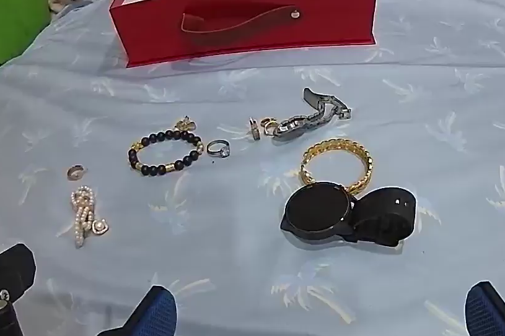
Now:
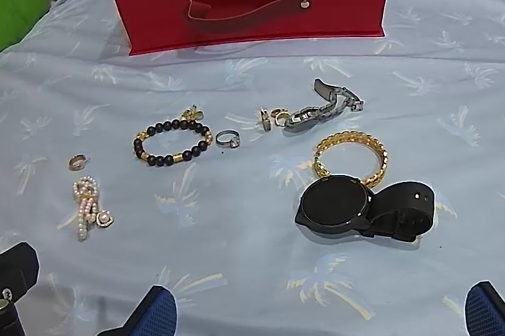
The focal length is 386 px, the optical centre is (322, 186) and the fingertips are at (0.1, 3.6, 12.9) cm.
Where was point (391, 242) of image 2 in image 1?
[375, 247]
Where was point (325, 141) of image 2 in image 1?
[312, 149]
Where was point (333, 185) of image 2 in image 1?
[316, 192]
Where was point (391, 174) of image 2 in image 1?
[375, 180]
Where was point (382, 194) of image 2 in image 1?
[365, 200]
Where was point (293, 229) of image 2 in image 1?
[279, 236]
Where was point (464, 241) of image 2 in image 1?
[448, 246]
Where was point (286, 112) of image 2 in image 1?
[274, 121]
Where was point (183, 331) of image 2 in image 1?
[178, 332]
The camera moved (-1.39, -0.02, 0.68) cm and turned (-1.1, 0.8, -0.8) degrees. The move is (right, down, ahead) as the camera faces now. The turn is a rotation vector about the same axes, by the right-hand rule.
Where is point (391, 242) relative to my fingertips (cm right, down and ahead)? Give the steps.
In image 1: (375, 247)
Lens distortion: too large to triangulate
Depth ≈ 25.0 cm
Right of the camera ≈ 4.6 cm
Down from the camera ≈ 3.7 cm
Offset = (right, down, depth) - fingertips = (4.6, 3.7, 25.0) - (0.1, 3.6, 12.9) = (4.5, 0.1, 12.1) cm
Would the fingertips close on that exact spot? no
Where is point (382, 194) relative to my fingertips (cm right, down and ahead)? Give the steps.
In image 1: (365, 200)
Lens distortion: small
Corrected for the turn = (365, 200) rotated by (1.1, -0.8, 0.8) degrees = (359, 193)
Parallax in x = 359 - 382 = -23 px
Pixels from centre = 359 - 322 = 37 px
Depth = (focal length · move right - pixels from centre · move ahead) / parallax = (386 · (-1.39) - 37 · 0.68) / (-23) = (-536.54 - 25.16) / (-23) = -561.7 / (-23) = 24.4 cm
Right of the camera = (x - centre x) · depth / focal length = (382 - 322) · 24.4 / 386 = 3.8 cm
Down from the camera = (y - centre y) · depth / focal length = (194 - 186) · 24.4 / 386 = 0.5 cm
Offset = (right, down, depth) - fingertips = (3.8, 0.5, 24.4) - (0.1, 3.6, 12.9) = (3.7, -3.1, 11.5) cm
Would the fingertips close on that exact spot? no
